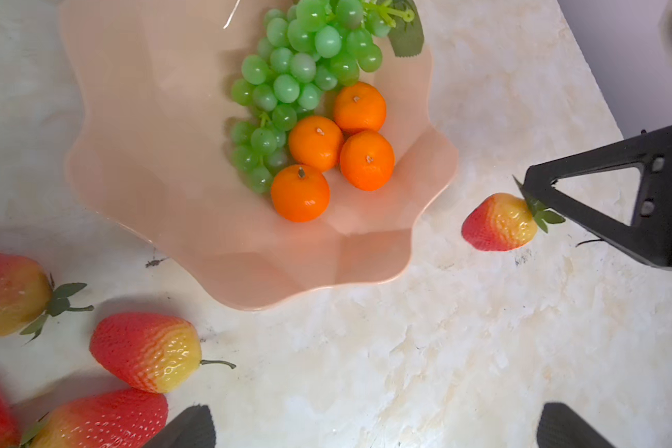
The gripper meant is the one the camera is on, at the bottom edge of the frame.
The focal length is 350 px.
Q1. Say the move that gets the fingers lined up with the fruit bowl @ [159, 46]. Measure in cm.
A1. Translate 14.1 cm to the left and 8.7 cm up.

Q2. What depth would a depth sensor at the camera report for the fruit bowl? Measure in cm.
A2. That's 23.1 cm.

